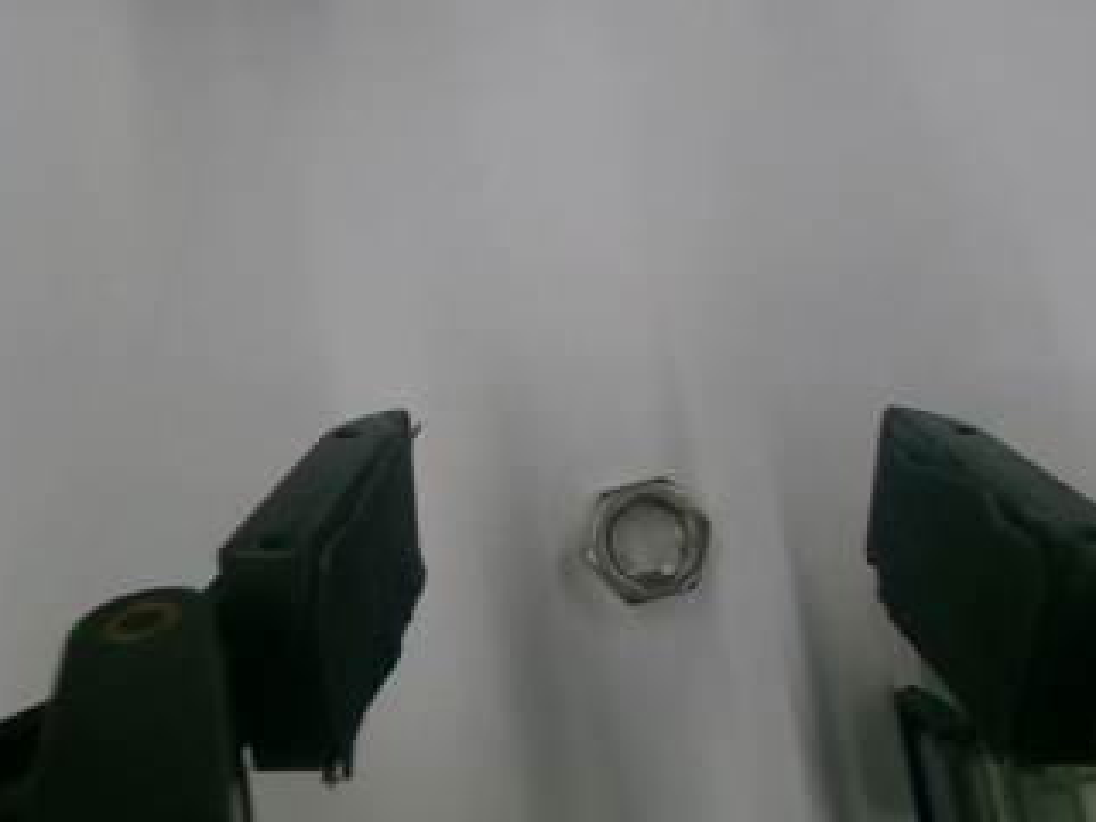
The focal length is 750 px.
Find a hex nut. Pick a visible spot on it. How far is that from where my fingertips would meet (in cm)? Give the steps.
Where the fingertips would meet: pixel (635, 467), depth ~ 11.2 cm
Hex nut: pixel (642, 583), depth ~ 12.9 cm
Forward = object depth - fingertip depth = 12.9 - 11.2 = 1.7 cm
Right of the fingertips ~ 0.2 cm
Down from the fingertips ~ 2.1 cm
Straight-line distance = sqrt(forward**2 + right**2 + down**2) = sqrt(1.7**2 + 0.2**2 + 2.1**2) = 2.7 cm
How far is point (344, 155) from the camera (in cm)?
14.5
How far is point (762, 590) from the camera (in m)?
0.14
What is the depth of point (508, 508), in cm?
13.9
